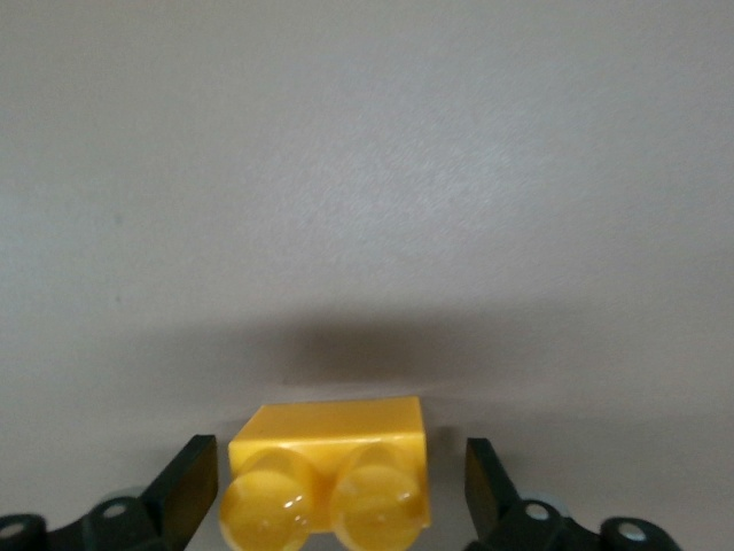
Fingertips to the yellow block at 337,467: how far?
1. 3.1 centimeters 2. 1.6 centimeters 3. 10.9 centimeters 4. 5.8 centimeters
1
